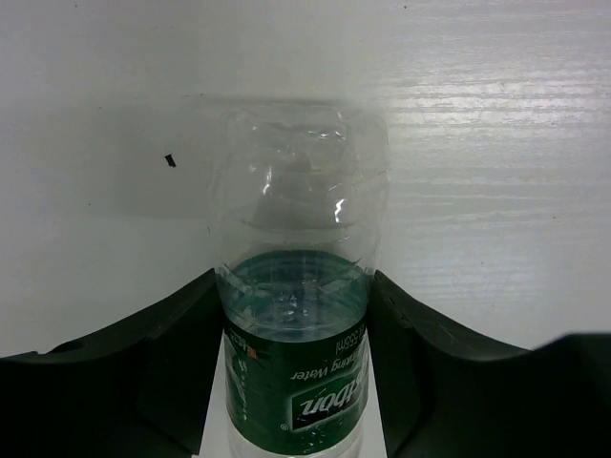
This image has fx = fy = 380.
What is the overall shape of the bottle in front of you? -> Roughly cylindrical
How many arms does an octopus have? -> An octopus has eight arms.
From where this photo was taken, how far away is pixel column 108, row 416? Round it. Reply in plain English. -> The estimated depth of pixel column 108, row 416 from the camera is 6 centimeters.
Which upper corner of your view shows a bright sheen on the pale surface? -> The bright sheen is toward the upper right corner.
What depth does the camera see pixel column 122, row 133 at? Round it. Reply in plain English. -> In camera coordinates, pixel column 122, row 133 has a depth of 16 centimeters.
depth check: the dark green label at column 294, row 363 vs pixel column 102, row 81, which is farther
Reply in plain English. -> Of the dark green label at column 294, row 363 and pixel column 102, row 81, the one sitting further away is pixel column 102, row 81.
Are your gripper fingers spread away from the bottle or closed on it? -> Your gripper fingers are closed on the bottle, one on each side.
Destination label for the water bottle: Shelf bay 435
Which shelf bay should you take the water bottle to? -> The water bottle should go to shelf bay 435.
